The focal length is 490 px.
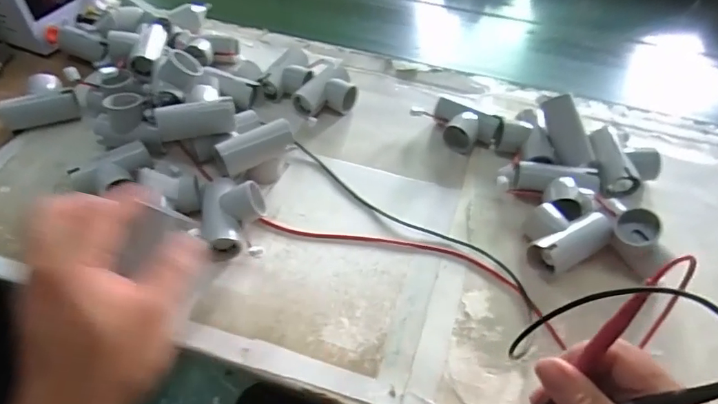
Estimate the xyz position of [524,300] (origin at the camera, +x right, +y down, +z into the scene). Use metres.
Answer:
(0.142, 0.085, 0.419)

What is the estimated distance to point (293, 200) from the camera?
0.493m

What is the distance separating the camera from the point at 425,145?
0.553 meters

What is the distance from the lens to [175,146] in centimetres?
54.4

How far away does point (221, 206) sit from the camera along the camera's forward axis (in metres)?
0.444

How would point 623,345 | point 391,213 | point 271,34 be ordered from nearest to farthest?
point 623,345, point 391,213, point 271,34

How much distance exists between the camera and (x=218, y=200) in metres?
0.446

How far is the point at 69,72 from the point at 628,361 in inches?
23.61

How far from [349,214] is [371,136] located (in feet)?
0.384

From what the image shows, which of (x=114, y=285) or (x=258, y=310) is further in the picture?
(x=258, y=310)

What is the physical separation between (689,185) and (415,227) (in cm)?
30.8

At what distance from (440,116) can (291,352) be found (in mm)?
310

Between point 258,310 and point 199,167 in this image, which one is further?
point 199,167

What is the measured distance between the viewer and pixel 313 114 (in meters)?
0.560

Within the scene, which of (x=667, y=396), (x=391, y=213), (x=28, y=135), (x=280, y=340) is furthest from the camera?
(x=28, y=135)

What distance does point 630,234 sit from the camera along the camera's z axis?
0.431 meters

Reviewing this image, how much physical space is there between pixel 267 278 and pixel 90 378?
18.0cm

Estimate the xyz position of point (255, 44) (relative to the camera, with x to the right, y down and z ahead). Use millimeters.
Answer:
(-143, -217, 672)

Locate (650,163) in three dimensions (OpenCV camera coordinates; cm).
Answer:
(29.4, -3.9, 49.1)

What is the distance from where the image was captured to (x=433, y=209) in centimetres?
48.5

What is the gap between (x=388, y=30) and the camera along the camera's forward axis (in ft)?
7.021

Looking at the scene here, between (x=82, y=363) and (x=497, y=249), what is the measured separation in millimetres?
340

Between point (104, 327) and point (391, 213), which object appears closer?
point (104, 327)
